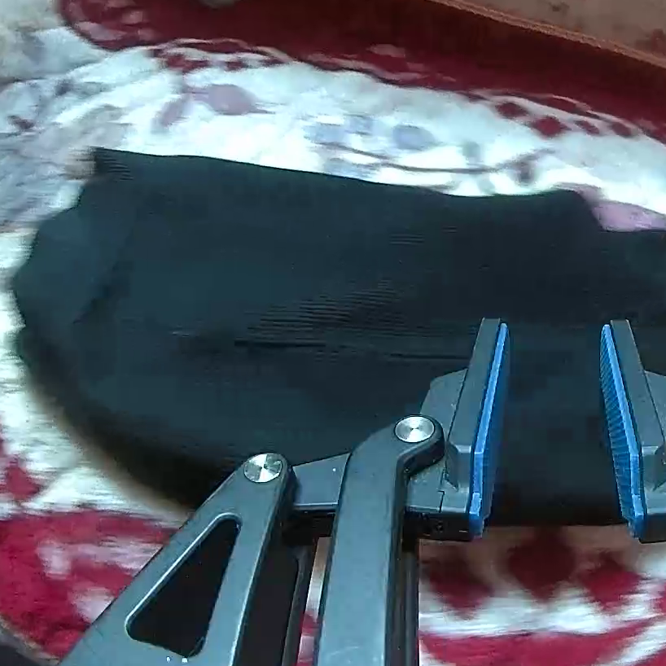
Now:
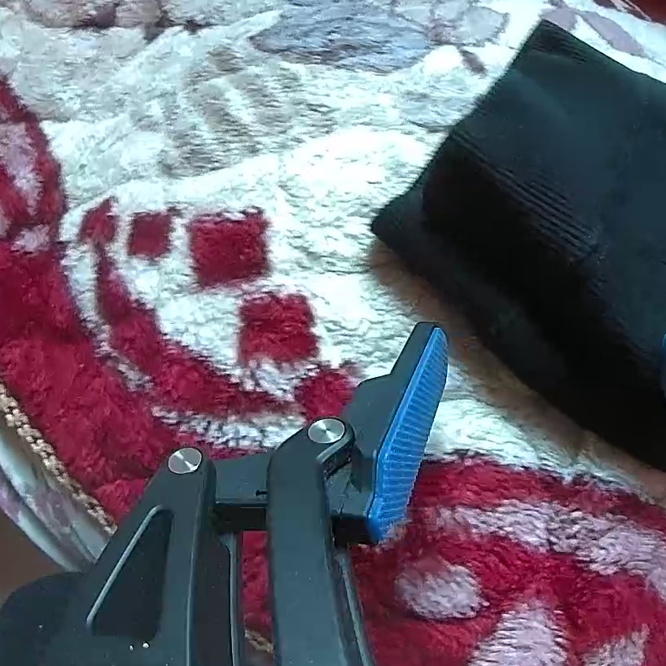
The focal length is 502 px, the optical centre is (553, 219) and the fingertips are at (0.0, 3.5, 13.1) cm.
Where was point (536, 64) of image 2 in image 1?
[89, 191]
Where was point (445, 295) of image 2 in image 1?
[46, 394]
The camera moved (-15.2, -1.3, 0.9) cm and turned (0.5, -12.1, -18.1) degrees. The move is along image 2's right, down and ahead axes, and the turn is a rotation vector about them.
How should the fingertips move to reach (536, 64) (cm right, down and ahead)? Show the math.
Match in image 1: (89, 191)
Lens distortion: too large to triangulate
Estimated depth ≈ 17.0 cm
Right of the camera ≈ -0.6 cm
Down from the camera ≈ -5.4 cm
From the fingertips = (right, down, depth) − fingertips = (-0.6, -5.4, 17.0) − (0.0, 3.5, 13.1) = (-0.6, -8.9, 3.9) cm
Is that point where the fingertips would close? no
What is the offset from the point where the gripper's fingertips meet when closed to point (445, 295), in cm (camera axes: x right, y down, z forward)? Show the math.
Match in image 1: (46, 394)
Lens distortion: too large to triangulate
Estimated depth ≈ 14.0 cm
Right of the camera = (x − centre x) × depth / focal length = (445 − 553) × 14.0 / 502 = -3.0 cm
Down from the camera = (y − centre y) × depth / focal length = (295 − 219) × 14.0 / 502 = 2.1 cm
From the fingertips = (right, down, depth) − fingertips = (-3.0, 2.1, 14.0) − (0.0, 3.5, 13.1) = (-3.0, -1.4, 0.9) cm
Is that point where the fingertips would close? maybe
